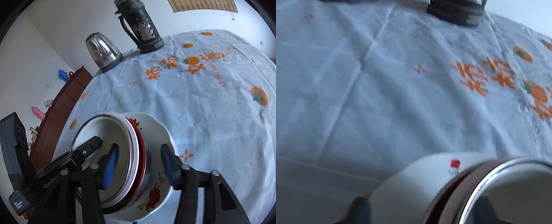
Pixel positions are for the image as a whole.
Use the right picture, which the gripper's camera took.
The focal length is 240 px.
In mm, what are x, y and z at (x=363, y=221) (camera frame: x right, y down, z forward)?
(-23, 49, 95)

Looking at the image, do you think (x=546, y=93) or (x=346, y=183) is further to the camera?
(x=546, y=93)

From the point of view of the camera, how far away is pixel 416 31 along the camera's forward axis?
41.9cm

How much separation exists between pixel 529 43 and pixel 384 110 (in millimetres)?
504

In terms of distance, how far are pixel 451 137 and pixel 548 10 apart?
1.89 metres

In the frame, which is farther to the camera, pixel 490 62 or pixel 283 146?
pixel 490 62

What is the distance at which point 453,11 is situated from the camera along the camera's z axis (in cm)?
48.0

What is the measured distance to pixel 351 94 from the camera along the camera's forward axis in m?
0.26

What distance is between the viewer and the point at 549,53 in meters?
0.57

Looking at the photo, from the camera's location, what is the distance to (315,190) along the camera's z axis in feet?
0.56

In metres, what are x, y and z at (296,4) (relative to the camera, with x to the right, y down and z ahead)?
(-0.256, -0.243, 0.432)

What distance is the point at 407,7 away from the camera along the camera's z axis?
0.51 meters

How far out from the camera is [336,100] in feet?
0.82

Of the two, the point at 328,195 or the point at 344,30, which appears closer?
the point at 328,195

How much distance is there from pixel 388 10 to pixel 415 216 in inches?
17.69

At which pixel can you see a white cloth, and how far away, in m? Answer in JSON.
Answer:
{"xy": [312, 111], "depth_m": 0.231}

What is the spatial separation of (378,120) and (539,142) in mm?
208

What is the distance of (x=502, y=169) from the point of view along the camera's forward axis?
107 millimetres
